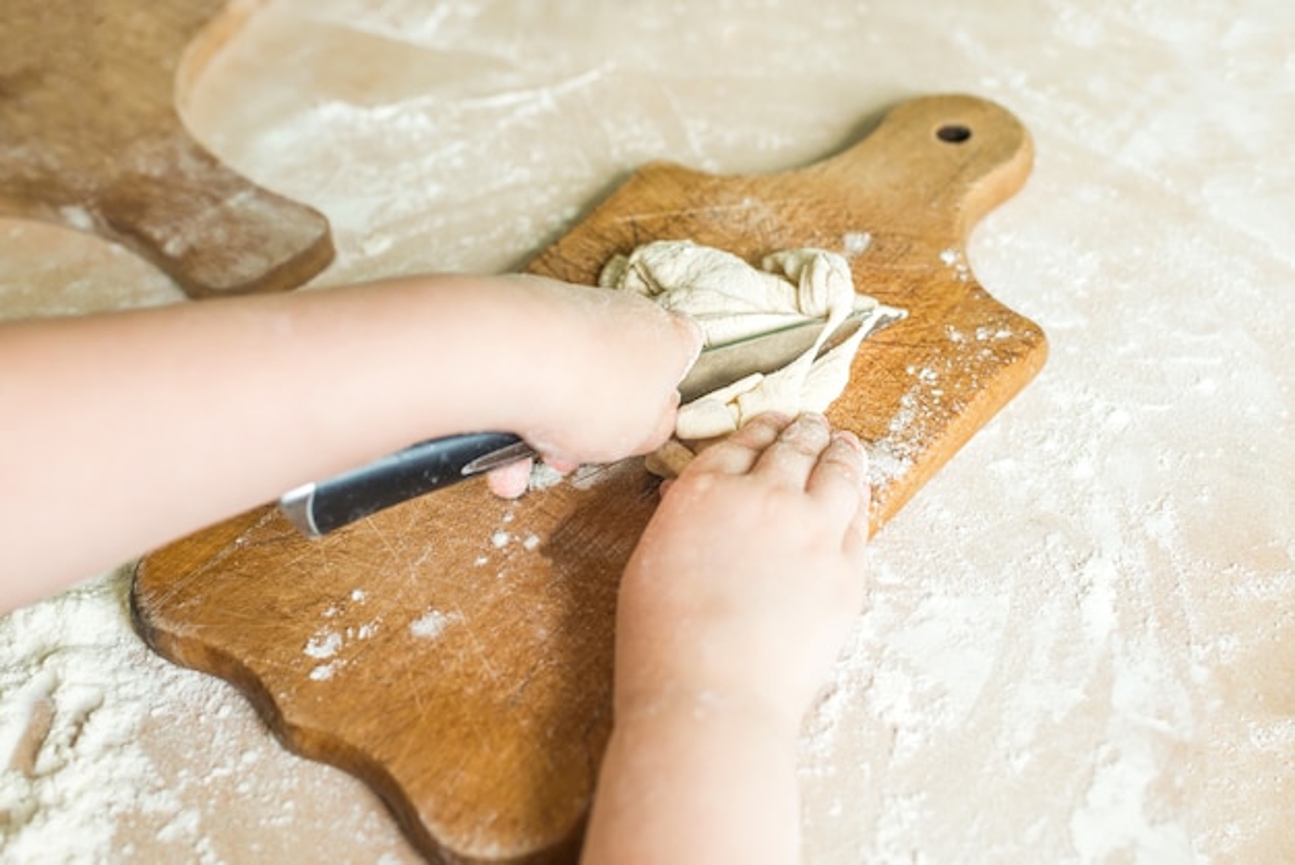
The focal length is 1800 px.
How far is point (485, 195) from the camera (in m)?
0.814
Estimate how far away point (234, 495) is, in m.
0.536
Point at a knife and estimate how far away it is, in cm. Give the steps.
Position in the image: (503, 450)
Endpoints: (286, 512), (900, 313)
Size in pixels = √((900 − 286)² + (512 − 313)²) = 645 px
Physical size ≈ 20.4 cm
Distance from the camera = focal length × physical size ÷ size in pixels = 1800 × 20.4 ÷ 645 = 56.9 cm
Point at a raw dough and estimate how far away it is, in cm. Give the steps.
Position in the image: (749, 315)
Endpoints: (598, 278), (853, 356)
Size in pixels = √((853 − 598)² + (356 − 278)²) = 267 px
Physical size ≈ 9.9 cm
Distance from the camera = focal length × physical size ÷ size in pixels = 1800 × 9.9 ÷ 267 = 66.7 cm
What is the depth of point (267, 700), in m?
0.594
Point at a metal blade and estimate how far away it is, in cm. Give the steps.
Position in the image: (772, 350)
Endpoints: (679, 383), (900, 311)
Size in pixels = √((900 − 679)² + (383 − 311)²) = 232 px
Physical size ≈ 8.4 cm
Distance from the camera = focal length × physical size ÷ size in pixels = 1800 × 8.4 ÷ 232 = 65.2 cm
